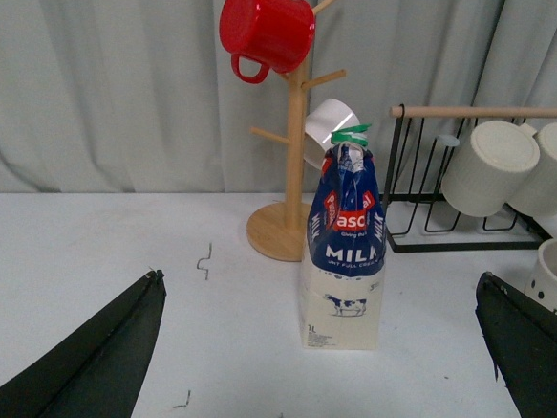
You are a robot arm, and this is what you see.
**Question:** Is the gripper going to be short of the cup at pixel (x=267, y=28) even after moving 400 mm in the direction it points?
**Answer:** no

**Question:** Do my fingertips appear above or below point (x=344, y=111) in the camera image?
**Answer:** below

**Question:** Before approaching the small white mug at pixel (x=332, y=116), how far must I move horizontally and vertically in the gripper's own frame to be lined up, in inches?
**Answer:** right 2, down 3

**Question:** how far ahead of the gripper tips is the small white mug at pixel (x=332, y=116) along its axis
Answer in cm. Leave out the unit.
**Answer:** 38

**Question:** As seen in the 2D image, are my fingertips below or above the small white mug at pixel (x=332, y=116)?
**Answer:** below

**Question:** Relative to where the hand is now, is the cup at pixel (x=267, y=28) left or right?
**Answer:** left

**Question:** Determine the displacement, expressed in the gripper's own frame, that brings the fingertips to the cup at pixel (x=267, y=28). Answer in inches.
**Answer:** left 1, up 1, forward 11

